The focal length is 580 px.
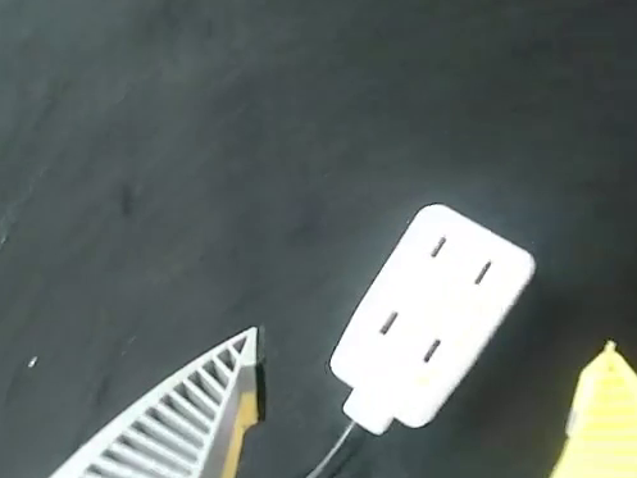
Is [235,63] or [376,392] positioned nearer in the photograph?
[376,392]

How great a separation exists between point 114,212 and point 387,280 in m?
0.102

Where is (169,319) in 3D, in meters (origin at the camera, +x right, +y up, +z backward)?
(-0.047, -0.026, -0.183)

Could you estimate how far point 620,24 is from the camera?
15.9 centimetres

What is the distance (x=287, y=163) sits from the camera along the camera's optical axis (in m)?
0.180

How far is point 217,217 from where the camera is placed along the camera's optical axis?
18.4 centimetres

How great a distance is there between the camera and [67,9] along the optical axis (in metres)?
0.218

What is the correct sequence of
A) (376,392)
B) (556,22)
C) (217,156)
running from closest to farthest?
(376,392)
(556,22)
(217,156)

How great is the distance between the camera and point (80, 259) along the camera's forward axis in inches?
7.76

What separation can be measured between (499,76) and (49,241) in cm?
15.6

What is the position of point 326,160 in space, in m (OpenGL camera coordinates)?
(0.002, 0.024, -0.177)

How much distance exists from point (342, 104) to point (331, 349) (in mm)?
73

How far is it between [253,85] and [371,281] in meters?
0.075

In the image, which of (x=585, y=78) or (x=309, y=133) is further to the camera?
(x=309, y=133)

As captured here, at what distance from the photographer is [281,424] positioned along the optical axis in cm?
16.6

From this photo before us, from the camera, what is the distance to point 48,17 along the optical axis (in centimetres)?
22.0

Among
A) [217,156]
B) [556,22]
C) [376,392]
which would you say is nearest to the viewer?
[376,392]

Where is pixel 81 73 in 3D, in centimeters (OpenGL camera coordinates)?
(-8.6, 6.0, -21.1)

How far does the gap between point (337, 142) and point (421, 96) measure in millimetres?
27

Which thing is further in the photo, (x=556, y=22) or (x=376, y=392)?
(x=556, y=22)

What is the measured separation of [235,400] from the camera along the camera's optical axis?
10.7cm

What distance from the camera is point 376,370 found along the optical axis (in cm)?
14.2

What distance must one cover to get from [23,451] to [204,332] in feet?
0.255
